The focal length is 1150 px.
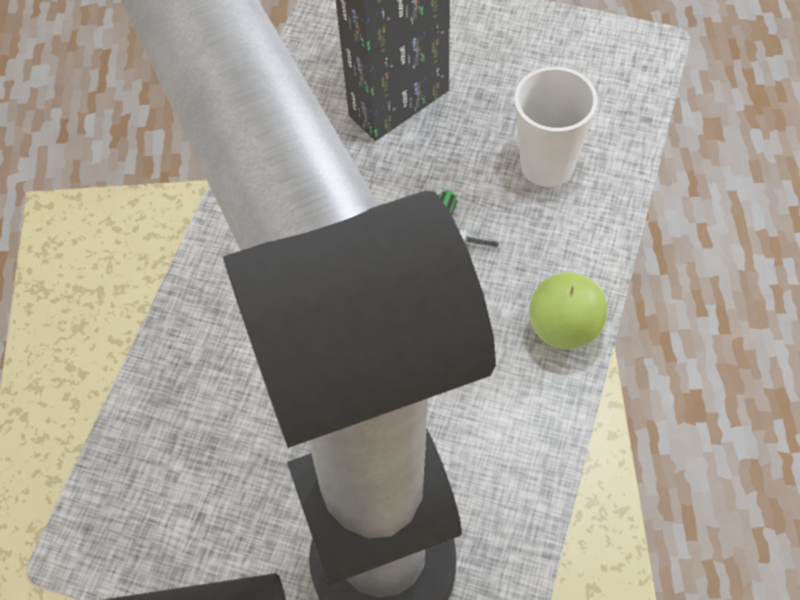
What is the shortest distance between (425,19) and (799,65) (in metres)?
1.095

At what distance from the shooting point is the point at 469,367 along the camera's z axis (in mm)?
447

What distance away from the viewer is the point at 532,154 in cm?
97.4

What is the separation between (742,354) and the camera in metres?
1.600

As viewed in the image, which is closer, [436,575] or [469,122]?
[436,575]

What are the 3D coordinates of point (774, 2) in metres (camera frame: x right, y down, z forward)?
(0.626, -0.497, 1.921)

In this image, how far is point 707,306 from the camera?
1640 millimetres

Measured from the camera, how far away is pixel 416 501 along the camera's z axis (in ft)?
2.183

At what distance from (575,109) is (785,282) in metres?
0.796

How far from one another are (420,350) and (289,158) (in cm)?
10.3

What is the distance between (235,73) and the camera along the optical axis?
0.507 m

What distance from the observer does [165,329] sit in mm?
955

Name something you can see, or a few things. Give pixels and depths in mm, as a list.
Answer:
- cup (552, 108): 996 mm

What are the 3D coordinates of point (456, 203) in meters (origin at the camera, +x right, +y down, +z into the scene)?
(0.049, -0.084, 1.000)

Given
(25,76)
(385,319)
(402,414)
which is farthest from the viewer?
(25,76)

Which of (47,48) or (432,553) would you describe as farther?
(47,48)

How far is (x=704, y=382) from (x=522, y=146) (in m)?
0.721

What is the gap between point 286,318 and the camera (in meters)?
0.421
